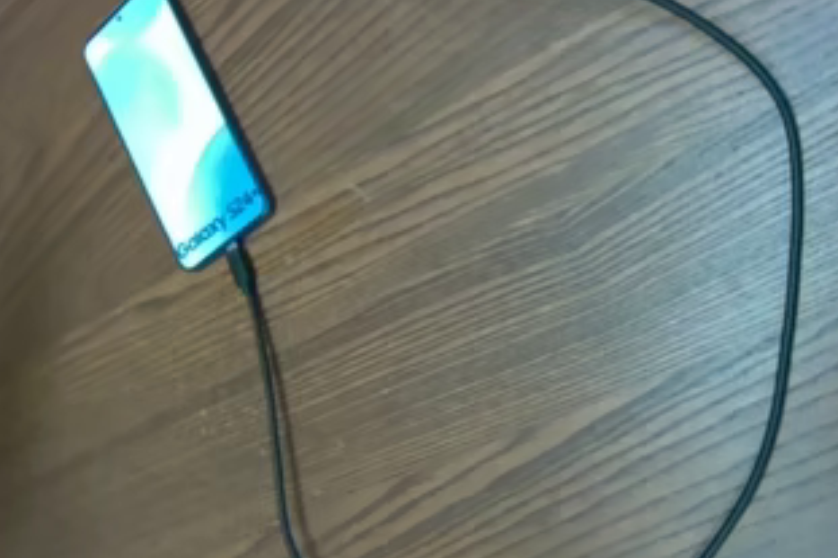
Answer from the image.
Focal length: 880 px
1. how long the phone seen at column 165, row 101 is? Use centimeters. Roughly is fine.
16 centimeters
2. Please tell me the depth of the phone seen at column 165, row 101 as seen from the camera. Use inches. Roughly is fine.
20 inches
